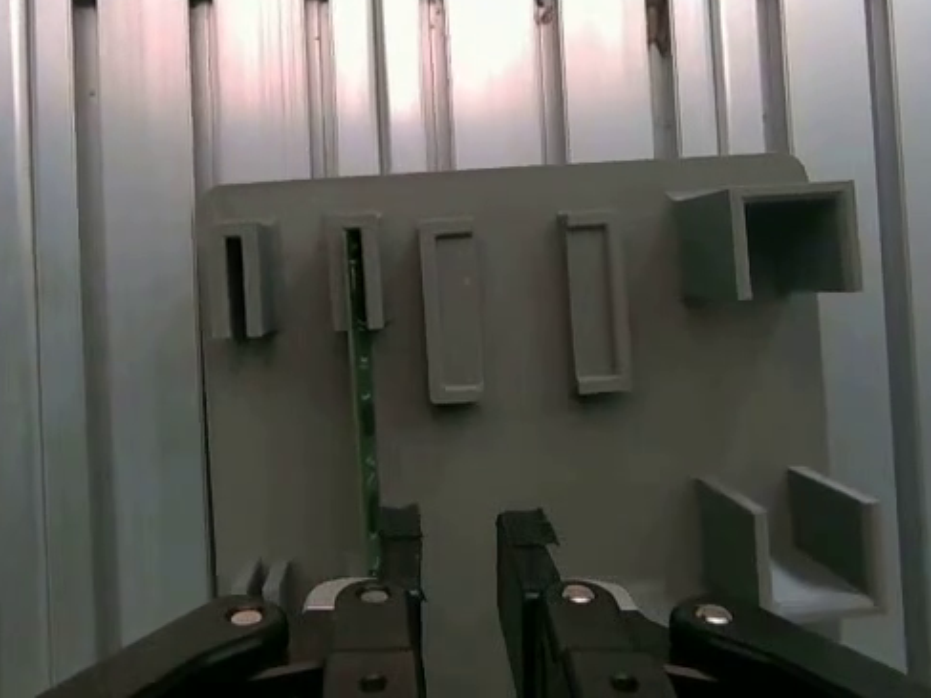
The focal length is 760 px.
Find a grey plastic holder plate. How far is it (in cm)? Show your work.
Pixel: (549, 371)
Edge pixels: (211, 449), (823, 411)
Size in the image = √((823 − 211)² + (449 − 411)²) = 613 px
Actual size ≈ 20.6 cm
Distance from the camera = focal length × actual size ÷ size in the image = 760 × 20.6 ÷ 613 = 25.5 cm
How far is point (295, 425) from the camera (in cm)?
24.9
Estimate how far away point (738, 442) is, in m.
0.253
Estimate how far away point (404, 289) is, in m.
0.249
